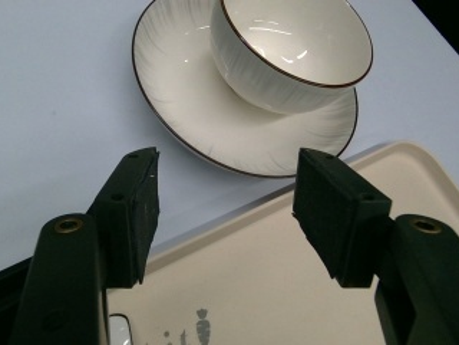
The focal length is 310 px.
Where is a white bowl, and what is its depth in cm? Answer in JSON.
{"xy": [291, 49], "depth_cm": 24.6}
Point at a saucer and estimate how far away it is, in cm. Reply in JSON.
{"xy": [250, 140], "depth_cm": 23.7}
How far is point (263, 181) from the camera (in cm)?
23.4
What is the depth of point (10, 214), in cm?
17.4
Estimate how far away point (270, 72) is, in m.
0.18
